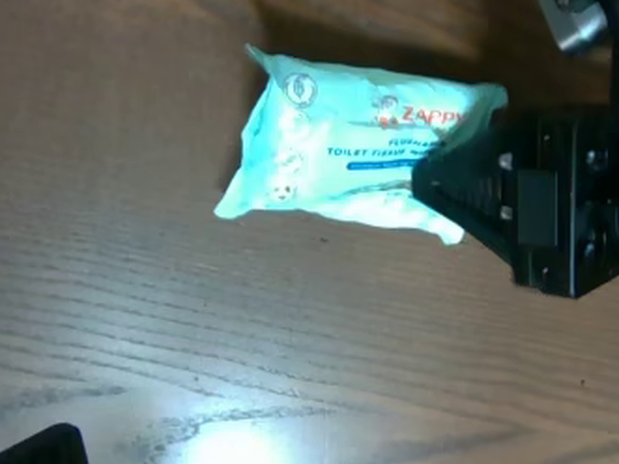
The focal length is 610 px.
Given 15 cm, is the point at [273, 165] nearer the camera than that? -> No.
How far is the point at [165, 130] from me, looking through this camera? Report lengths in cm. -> That's 29.2 cm.
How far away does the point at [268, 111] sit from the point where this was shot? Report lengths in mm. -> The camera is 268 mm from the point at [268, 111].
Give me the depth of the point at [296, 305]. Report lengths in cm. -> That's 31.1 cm.
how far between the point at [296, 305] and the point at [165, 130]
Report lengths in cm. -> They're about 10.6 cm apart.
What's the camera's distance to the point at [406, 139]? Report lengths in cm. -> 27.4 cm or so.
